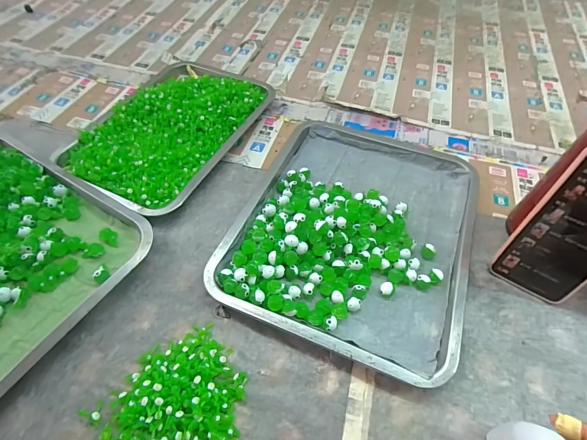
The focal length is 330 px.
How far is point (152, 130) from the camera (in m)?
0.479
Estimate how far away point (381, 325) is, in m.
0.377
